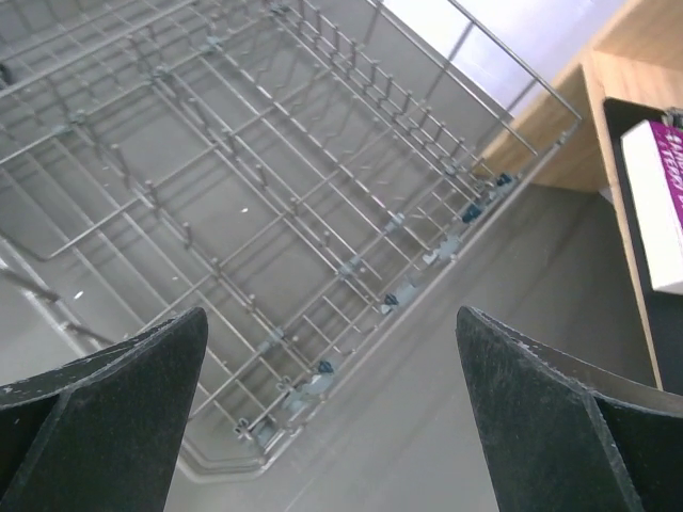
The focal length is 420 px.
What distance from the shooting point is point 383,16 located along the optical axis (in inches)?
23.37

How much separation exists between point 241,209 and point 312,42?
276mm

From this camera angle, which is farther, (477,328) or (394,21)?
(394,21)

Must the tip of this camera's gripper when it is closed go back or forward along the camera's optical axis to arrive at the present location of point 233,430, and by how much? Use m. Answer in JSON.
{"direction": "forward", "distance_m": 0.244}

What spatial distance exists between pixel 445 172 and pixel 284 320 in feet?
0.948

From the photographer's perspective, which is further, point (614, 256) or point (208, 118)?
point (614, 256)

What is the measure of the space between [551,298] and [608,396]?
1.645 ft

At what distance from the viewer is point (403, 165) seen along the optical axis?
0.542 metres

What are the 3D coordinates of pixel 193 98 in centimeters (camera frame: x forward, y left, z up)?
(50.4, 17.9, 19.5)

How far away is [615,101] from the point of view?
35.6 centimetres

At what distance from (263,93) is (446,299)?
0.344 metres

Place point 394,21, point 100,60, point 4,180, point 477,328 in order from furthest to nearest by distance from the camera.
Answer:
point 394,21, point 100,60, point 4,180, point 477,328

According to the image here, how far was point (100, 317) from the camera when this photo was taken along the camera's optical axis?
40.1 centimetres

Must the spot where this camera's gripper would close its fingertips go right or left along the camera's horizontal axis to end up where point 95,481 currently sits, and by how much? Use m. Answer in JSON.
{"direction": "left", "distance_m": 0.044}

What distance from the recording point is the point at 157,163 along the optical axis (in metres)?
0.467

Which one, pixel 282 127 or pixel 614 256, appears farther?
pixel 614 256

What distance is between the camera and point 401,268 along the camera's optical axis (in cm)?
49.1

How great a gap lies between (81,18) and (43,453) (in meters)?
0.613

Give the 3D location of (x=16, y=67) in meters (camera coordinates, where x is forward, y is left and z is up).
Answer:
(0.467, 0.366, 0.216)

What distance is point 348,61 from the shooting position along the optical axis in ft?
1.877

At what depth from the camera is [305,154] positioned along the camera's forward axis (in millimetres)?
514

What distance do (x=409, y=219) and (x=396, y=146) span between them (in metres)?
0.105

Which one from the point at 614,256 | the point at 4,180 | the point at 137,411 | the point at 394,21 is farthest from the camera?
the point at 394,21

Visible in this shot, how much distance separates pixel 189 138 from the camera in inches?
19.16

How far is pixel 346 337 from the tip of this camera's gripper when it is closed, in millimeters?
306

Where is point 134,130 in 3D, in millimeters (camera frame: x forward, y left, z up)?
(474, 236, 147)

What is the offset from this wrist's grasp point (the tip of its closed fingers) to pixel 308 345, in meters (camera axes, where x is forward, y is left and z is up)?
(0.287, 0.030, -0.069)
